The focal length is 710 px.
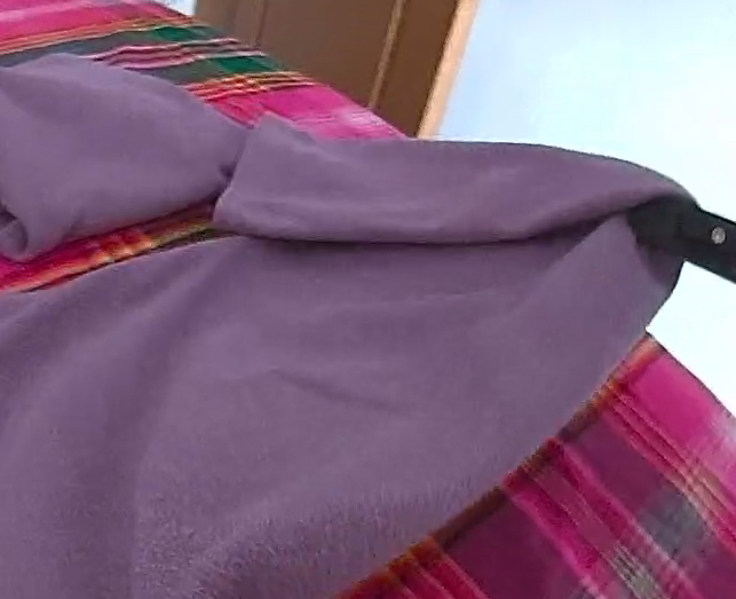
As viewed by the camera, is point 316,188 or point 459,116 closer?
point 316,188

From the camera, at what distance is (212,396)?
210mm

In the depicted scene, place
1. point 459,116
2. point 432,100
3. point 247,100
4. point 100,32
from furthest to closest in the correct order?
point 459,116 > point 432,100 > point 100,32 > point 247,100

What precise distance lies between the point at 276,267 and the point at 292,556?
145mm

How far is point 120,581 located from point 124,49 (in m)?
0.397

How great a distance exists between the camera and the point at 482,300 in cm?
26.5

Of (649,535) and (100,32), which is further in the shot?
(100,32)

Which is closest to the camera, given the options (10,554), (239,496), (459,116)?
(10,554)

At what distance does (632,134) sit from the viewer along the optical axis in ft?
4.108

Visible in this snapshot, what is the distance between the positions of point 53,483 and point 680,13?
1293mm

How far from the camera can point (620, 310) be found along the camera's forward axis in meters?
0.256

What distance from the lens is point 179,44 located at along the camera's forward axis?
483 mm

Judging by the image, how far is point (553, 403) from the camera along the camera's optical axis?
0.228 metres

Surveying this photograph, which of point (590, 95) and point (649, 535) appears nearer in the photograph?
point (649, 535)

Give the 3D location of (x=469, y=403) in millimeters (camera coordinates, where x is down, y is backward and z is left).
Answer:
(31, -222, -33)

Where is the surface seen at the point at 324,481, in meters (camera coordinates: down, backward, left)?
(0.047, -0.179, 0.011)

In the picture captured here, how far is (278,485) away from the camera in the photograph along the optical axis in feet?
0.592

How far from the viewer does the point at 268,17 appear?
1599mm

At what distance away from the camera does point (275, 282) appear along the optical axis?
10.50 inches

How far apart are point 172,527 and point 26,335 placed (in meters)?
0.087

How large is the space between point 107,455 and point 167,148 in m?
0.168

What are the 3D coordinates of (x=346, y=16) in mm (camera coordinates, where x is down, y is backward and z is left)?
(-570, -1352, 11)

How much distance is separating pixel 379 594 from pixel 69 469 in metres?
0.095
